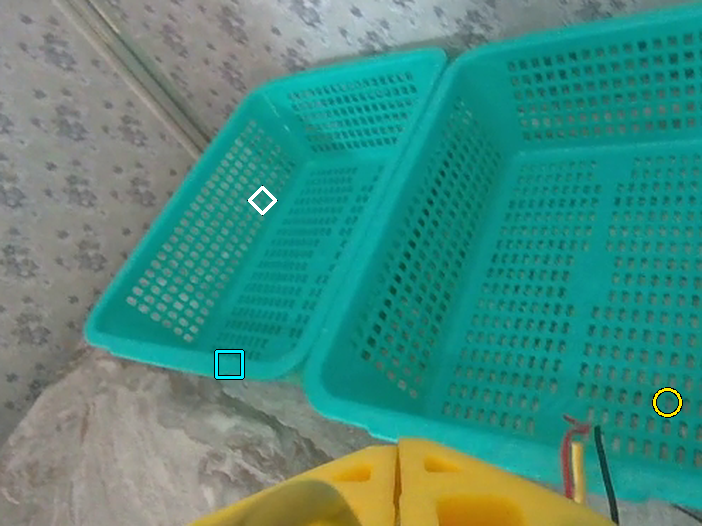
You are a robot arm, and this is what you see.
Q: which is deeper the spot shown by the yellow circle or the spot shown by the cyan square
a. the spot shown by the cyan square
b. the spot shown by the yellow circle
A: a
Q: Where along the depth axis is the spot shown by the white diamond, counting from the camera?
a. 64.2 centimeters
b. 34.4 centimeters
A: a
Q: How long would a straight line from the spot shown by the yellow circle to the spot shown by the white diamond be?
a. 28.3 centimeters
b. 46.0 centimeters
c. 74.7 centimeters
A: b
